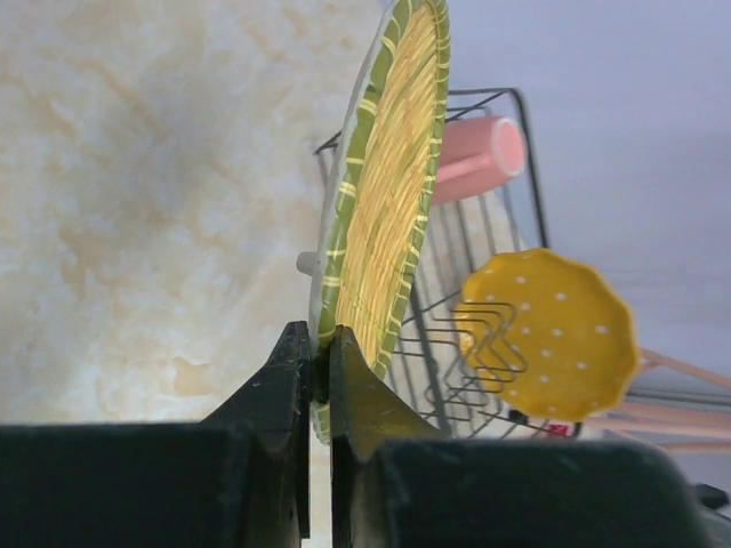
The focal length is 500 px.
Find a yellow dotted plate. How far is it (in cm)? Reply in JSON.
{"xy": [559, 368], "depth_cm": 53.4}
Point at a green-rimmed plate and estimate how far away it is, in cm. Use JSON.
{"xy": [387, 154], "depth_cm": 18.7}
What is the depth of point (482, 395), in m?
0.645
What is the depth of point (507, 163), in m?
0.473
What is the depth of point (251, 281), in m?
0.424
